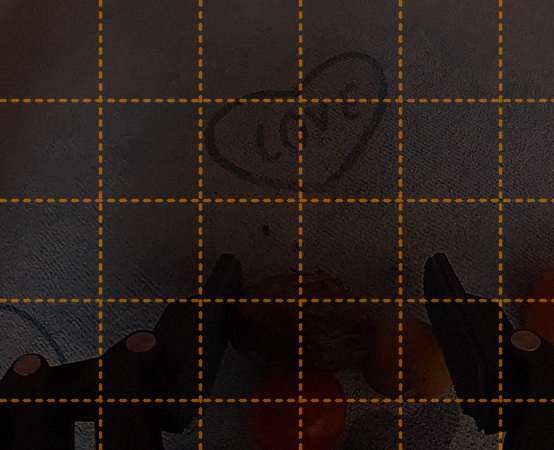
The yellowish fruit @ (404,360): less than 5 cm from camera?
No.
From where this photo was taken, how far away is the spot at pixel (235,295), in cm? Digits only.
11.2
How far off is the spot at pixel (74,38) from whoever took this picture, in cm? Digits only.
18.4
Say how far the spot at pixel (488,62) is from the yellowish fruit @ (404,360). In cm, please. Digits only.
15.2
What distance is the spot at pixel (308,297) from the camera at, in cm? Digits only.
10.4
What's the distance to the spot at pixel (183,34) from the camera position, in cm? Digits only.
18.2
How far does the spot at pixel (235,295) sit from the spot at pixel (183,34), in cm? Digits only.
13.8
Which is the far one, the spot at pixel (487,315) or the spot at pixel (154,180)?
spot at pixel (154,180)
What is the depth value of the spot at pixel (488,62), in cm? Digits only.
17.1
